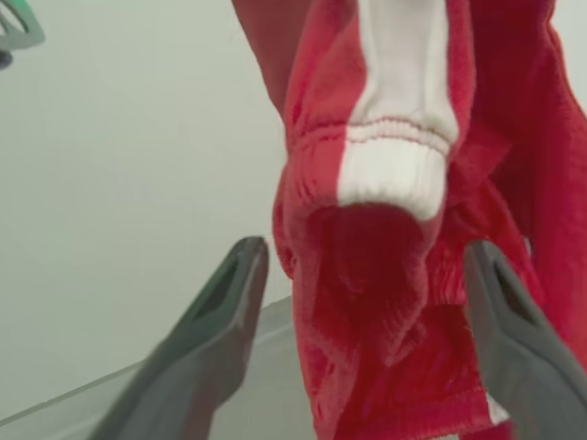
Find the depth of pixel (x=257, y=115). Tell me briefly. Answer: From where the picture was taken, pixel (x=257, y=115) is about 74.8 centimetres away.
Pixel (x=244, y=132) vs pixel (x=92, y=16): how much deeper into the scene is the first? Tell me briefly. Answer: How much farther pixel (x=244, y=132) is than pixel (x=92, y=16) from the camera: 15.2 centimetres.
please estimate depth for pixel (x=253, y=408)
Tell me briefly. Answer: Measured from the camera, pixel (x=253, y=408) is 75.3 centimetres away.
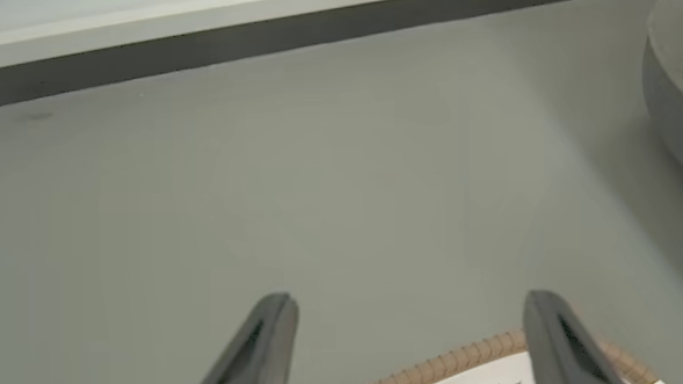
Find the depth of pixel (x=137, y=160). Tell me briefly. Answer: From where the picture was taken, pixel (x=137, y=160) is about 46.2 centimetres away.
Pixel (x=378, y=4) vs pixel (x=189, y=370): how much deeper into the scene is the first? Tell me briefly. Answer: How much farther pixel (x=378, y=4) is than pixel (x=189, y=370) from the camera: 19.7 centimetres.
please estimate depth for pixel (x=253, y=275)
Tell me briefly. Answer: Measured from the camera, pixel (x=253, y=275) is 41.5 centimetres away.
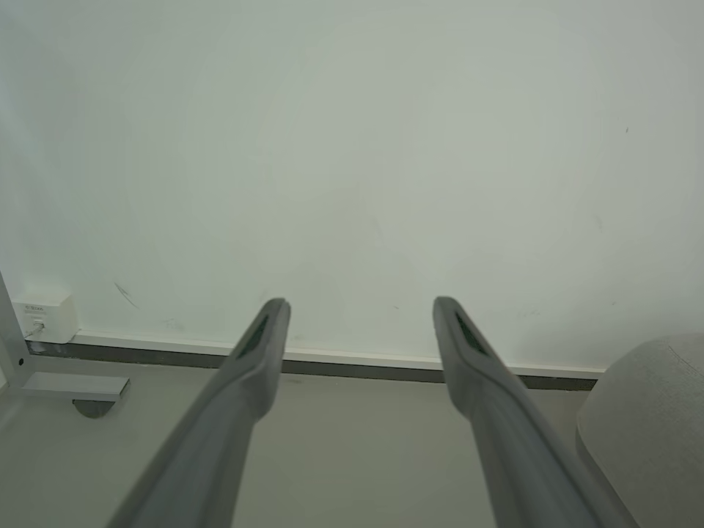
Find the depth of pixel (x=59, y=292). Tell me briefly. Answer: From where the picture was taken, pixel (x=59, y=292) is about 60.7 centimetres away.
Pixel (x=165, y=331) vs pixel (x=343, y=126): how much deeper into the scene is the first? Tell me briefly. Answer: How much farther pixel (x=165, y=331) is than pixel (x=343, y=126) from the camera: 14.2 centimetres.
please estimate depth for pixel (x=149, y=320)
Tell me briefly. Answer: Measured from the camera, pixel (x=149, y=320) is 66.1 centimetres away.
